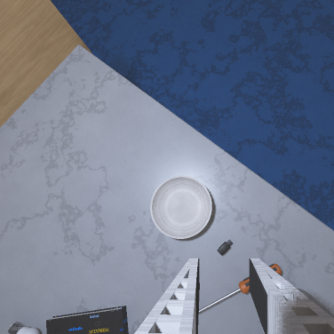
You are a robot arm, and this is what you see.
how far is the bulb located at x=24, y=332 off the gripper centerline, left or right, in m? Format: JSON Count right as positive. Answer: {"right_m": -0.291}
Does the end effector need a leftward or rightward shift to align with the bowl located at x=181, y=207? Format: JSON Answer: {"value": "left"}
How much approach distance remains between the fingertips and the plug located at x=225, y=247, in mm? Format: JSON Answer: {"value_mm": 250}
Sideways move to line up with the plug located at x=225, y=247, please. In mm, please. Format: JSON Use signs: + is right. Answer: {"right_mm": 23}
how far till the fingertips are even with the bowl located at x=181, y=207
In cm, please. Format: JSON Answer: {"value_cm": 27.6}
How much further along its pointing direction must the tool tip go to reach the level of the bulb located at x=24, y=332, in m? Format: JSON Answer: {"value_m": 0.232}
